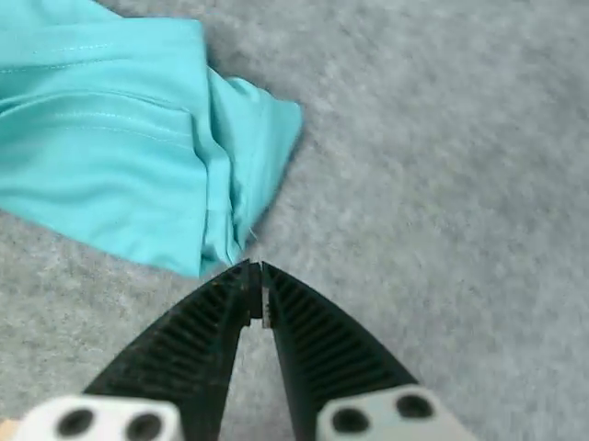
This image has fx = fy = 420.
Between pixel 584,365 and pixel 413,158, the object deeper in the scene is pixel 584,365.
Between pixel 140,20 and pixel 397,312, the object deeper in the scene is pixel 397,312.
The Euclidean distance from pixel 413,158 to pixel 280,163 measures seven centimetres.
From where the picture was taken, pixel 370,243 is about twenty-four centimetres away.
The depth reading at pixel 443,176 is twenty-three centimetres.
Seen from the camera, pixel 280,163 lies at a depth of twenty-two centimetres.
